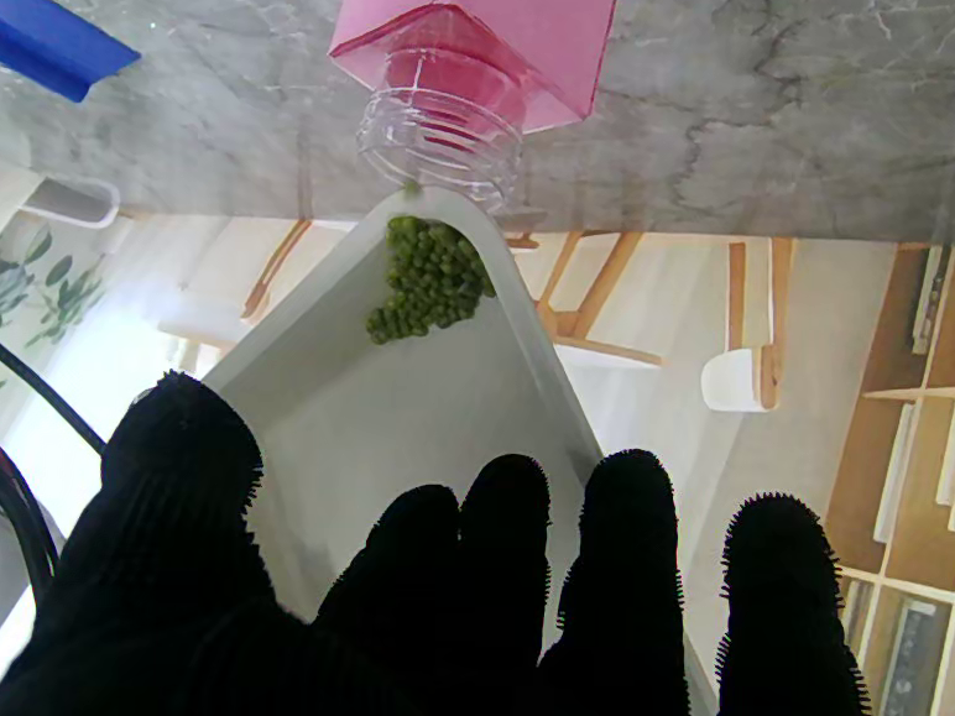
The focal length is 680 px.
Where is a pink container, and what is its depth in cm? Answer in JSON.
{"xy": [478, 10], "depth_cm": 16.1}
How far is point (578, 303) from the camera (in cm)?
56.0
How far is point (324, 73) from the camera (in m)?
0.428
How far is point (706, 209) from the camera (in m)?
0.476
